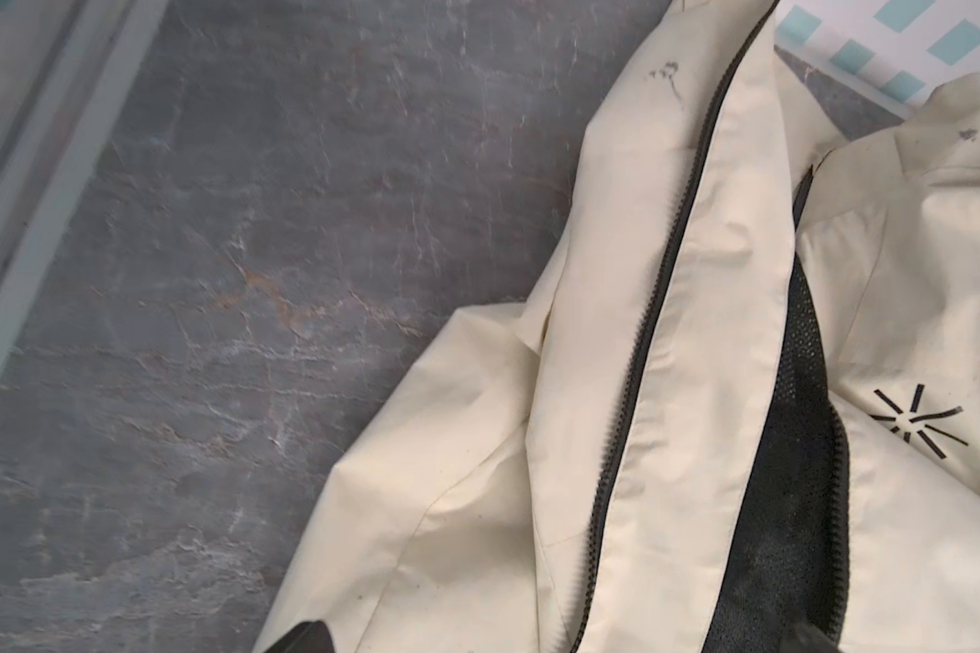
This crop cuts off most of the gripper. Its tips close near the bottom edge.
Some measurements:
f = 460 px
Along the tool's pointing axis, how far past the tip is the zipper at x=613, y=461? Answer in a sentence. Measured along the approach axis, the fingertips are short of the zipper at x=613, y=461 by 130 mm.
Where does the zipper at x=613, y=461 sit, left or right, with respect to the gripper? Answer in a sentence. To center on the zipper at x=613, y=461, the arm must translate right.
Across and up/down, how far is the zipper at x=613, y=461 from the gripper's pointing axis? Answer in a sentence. To center the zipper at x=613, y=461 on the tool axis, the gripper moves 30 mm right and 46 mm down.
